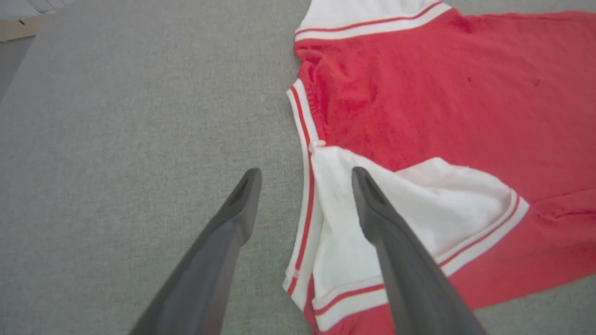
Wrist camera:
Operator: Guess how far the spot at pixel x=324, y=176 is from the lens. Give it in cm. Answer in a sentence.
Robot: The spot at pixel x=324, y=176 lies at roughly 15.2 centimeters from the camera.
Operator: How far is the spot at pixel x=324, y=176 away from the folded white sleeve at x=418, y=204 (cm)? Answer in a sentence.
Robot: Measured point to point, the spot at pixel x=324, y=176 and the folded white sleeve at x=418, y=204 are 6.1 centimeters apart.
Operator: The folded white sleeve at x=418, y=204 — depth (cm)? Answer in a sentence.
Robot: From the look of it, the folded white sleeve at x=418, y=204 is 14.2 centimeters from the camera.
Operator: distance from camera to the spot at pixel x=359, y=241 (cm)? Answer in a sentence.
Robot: Relative to the camera, the spot at pixel x=359, y=241 sits at a depth of 14.7 centimeters.
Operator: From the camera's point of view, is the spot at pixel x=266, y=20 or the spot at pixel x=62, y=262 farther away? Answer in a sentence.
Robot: Given the spot at pixel x=62, y=262 and the spot at pixel x=266, y=20, the farther one from the lens is the spot at pixel x=266, y=20.
